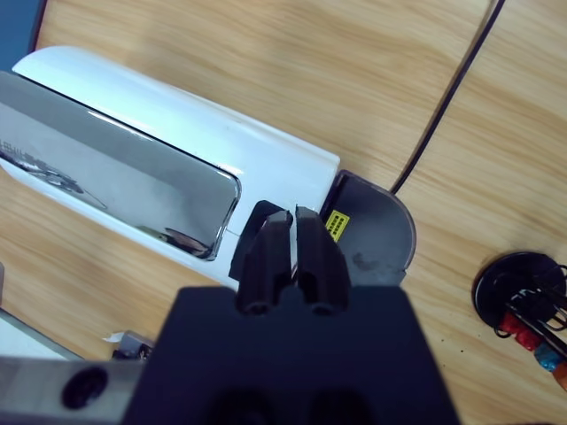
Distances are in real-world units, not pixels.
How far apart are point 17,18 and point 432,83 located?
0.578m

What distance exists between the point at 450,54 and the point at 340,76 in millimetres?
122

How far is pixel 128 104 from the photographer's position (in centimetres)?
13.5

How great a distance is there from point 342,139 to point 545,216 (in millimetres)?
261

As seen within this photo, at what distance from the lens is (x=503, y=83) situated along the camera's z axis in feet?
0.945

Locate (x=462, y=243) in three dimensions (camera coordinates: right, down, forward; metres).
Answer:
(0.216, 0.024, 0.332)

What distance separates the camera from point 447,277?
1.127 ft

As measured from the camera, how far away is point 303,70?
0.315 m

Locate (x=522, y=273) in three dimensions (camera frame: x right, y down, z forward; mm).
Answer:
(284, 59, 318)

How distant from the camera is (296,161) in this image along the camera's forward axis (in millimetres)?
137

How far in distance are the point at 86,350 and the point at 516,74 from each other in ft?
2.452

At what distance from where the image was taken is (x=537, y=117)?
290 mm

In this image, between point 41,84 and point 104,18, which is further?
point 104,18

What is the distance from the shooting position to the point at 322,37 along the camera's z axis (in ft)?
1.000

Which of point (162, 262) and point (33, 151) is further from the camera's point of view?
point (162, 262)

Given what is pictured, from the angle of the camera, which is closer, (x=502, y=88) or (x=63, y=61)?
(x=63, y=61)

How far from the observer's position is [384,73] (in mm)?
304

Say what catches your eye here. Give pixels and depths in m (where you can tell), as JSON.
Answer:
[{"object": "black cable", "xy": [440, 115]}, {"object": "stand", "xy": [523, 305], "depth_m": 0.313}, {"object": "machine", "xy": [178, 133], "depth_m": 0.132}]
